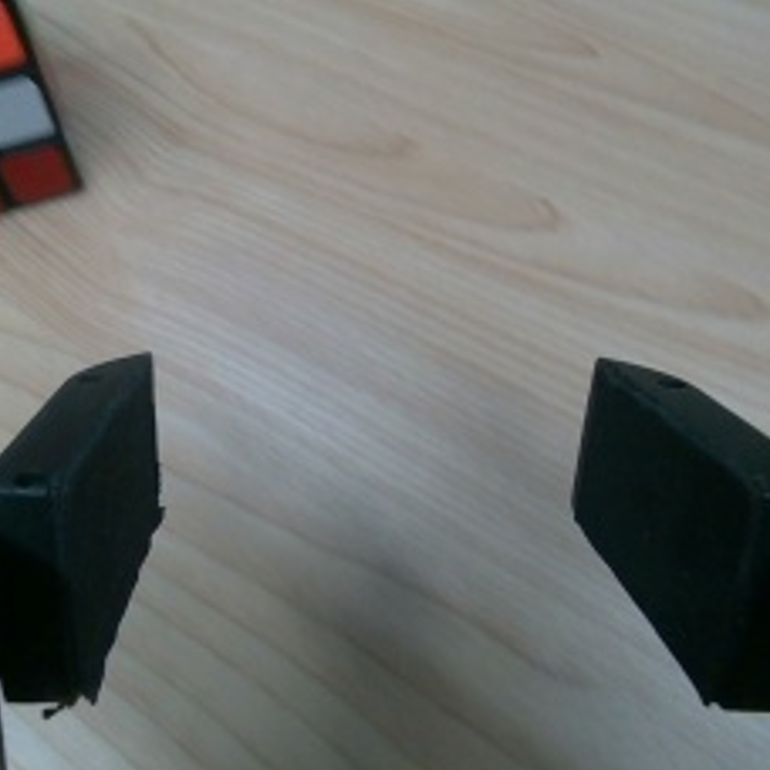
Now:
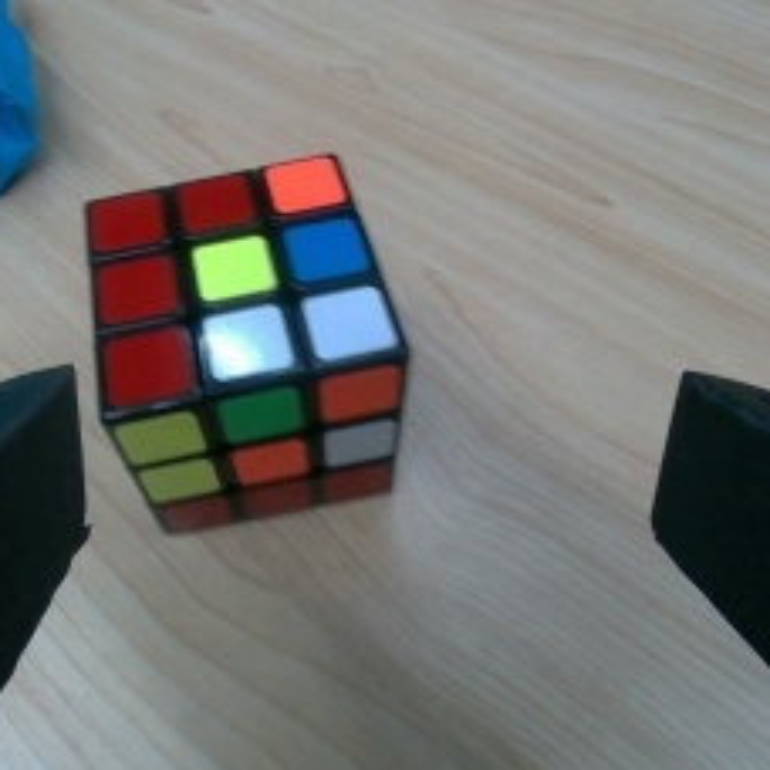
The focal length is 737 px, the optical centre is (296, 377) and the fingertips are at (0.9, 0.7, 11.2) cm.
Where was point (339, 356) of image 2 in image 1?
out of view
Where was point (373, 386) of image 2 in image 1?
out of view
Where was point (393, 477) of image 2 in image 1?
[79, 173]
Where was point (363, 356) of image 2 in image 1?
out of view
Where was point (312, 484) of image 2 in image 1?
out of view
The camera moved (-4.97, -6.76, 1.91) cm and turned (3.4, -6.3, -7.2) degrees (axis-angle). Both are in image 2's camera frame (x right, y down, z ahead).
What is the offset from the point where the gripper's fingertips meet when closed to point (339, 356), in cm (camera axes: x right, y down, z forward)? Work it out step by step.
Same point in image 1: out of view, so can't triangulate
Depth ≈ 12.8 cm
Right of the camera = (x - centre x) · depth / focal length = (339 - 296) · 12.8 / 737 = 0.7 cm
Down from the camera = (y - centre y) · depth / focal length = (356 - 377) · 12.8 / 737 = -0.4 cm
From the fingertips = (right, down, depth) - fingertips = (0.7, -0.4, 12.8) - (0.9, 0.7, 11.2) = (-0.2, -1.1, 1.6) cm
Between the fingers? no
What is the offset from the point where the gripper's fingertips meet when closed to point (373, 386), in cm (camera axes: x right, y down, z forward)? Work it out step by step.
Same point in image 1: out of view, so can't triangulate
Depth ≈ 13.3 cm
Right of the camera = (x - centre x) · depth / focal length = (373 - 296) · 13.3 / 737 = 1.4 cm
Down from the camera = (y - centre y) · depth / focal length = (386 - 377) · 13.3 / 737 = 0.2 cm
From the fingertips = (right, down, depth) - fingertips = (1.4, 0.2, 13.3) - (0.9, 0.7, 11.2) = (0.5, -0.5, 2.1) cm
Between the fingers? no
